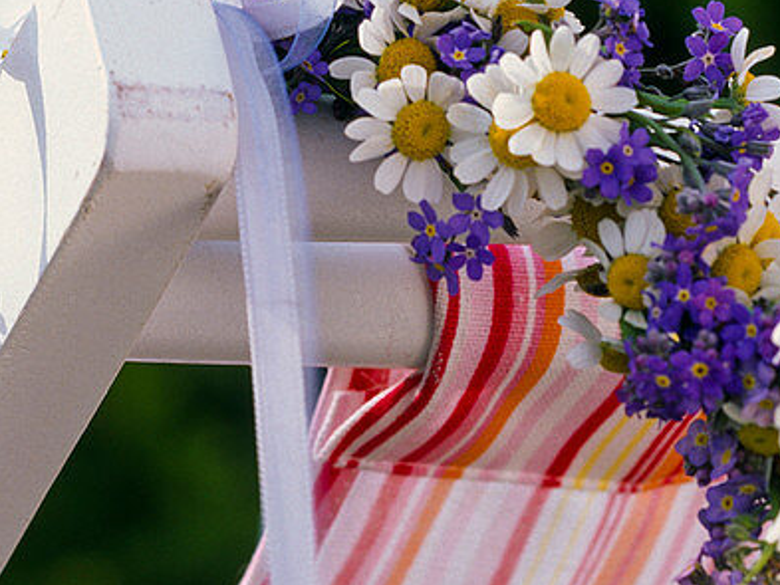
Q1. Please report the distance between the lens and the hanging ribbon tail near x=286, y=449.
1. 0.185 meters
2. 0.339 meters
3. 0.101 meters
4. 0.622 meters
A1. 4

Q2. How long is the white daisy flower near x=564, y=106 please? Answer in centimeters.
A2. 3.2 centimeters

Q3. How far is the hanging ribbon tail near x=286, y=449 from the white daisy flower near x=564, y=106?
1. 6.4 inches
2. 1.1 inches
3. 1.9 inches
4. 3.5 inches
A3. 4

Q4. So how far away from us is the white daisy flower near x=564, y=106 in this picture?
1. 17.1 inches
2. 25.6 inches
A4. 2

